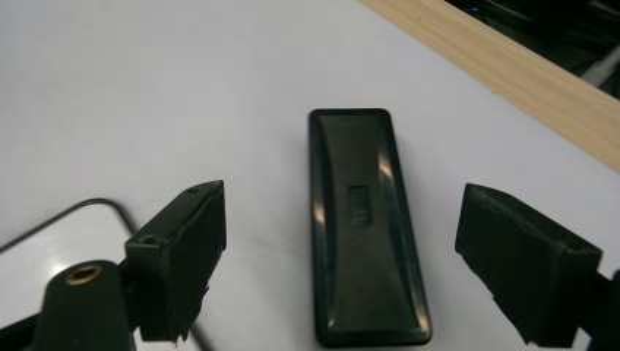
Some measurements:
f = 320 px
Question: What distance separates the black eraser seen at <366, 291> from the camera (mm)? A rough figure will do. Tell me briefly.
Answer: Close to 138 millimeters.

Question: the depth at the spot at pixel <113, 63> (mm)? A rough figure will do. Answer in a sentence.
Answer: I'd say 249 millimeters.

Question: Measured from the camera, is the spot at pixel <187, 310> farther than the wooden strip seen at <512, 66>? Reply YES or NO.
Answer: NO

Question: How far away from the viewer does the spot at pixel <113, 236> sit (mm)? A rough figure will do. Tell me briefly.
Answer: Estimated at 174 millimeters.

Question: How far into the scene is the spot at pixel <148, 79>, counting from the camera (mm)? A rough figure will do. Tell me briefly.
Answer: Depth: 240 millimeters.

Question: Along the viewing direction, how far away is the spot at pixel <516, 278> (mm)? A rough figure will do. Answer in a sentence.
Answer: That's 75 millimeters.

